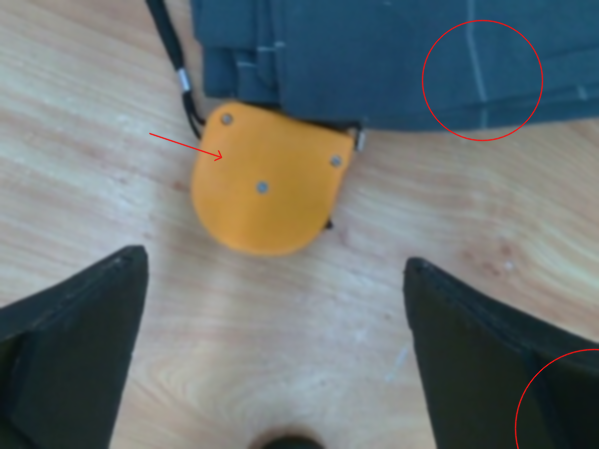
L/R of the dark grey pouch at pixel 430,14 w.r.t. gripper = right
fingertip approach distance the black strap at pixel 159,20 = 4 inches
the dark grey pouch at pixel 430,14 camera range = 7 inches
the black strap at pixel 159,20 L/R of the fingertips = left
